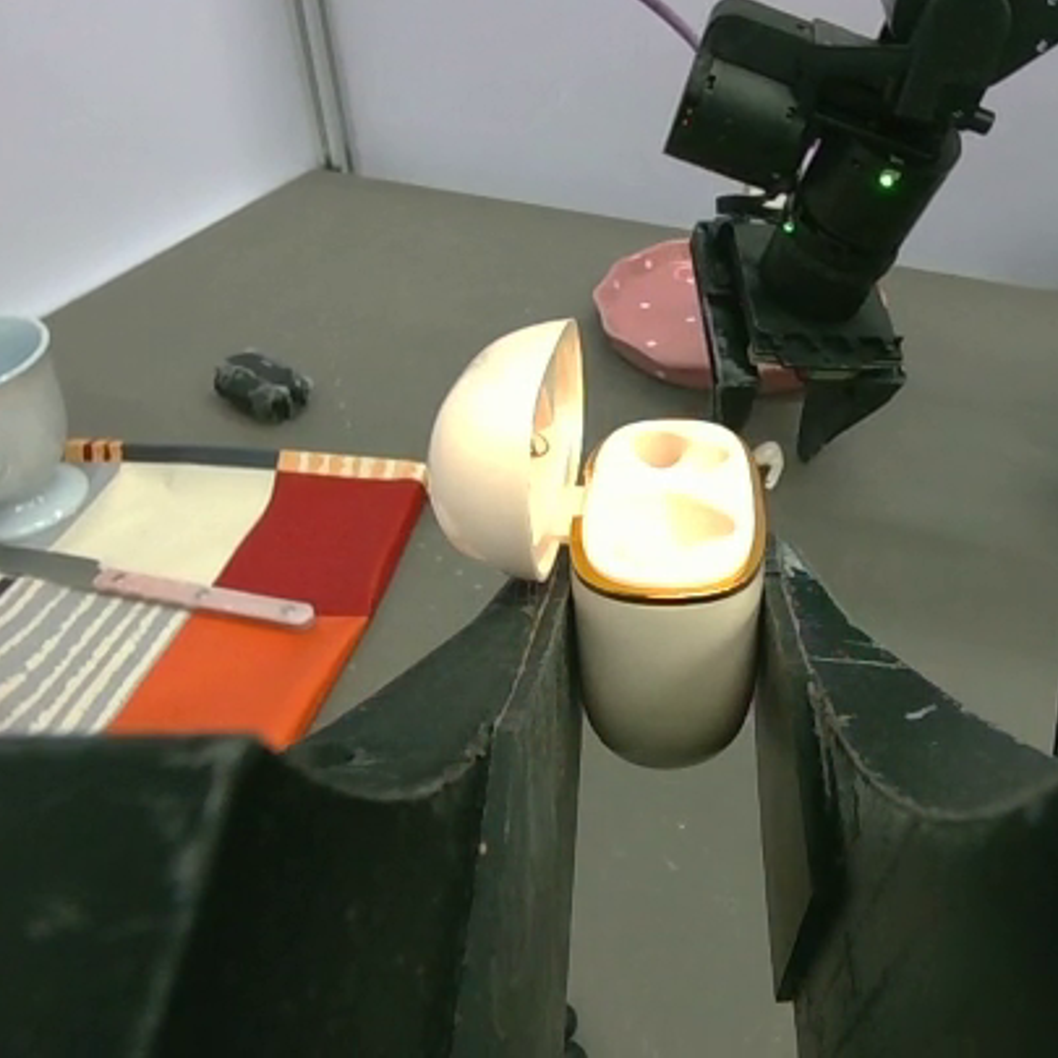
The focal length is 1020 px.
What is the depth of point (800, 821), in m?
0.08
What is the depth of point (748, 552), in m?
0.12
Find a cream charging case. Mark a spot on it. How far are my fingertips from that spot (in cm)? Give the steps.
Where the fingertips would meet: at (670, 564), depth ≈ 14.9 cm
Cream charging case: at (659, 521), depth ≈ 12.2 cm
Forward = object depth - fingertip depth = 12.2 - 14.9 = -2.7 cm
Right of the fingertips ≈ -0.1 cm
Down from the fingertips ≈ -0.9 cm
Distance = √(forward² + right² + down²) = √((-2.7)² + (-0.1)² + (-0.9)²) = 2.8 cm
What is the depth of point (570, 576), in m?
0.12
